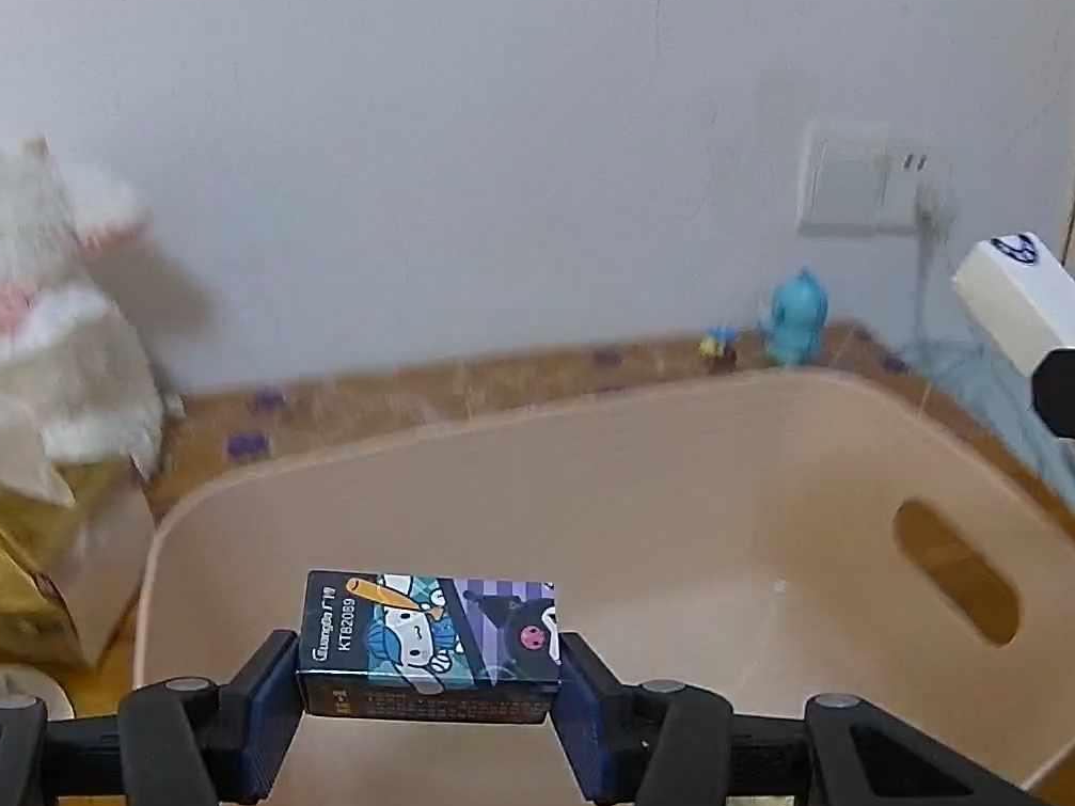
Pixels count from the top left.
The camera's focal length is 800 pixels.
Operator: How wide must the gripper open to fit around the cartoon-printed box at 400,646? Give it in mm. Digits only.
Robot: 27
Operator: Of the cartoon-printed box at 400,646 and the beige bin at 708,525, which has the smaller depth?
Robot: cartoon-printed box
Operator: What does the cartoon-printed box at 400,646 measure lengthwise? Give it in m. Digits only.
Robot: 0.046
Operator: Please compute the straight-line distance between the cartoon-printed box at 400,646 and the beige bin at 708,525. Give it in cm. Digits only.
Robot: 24.3
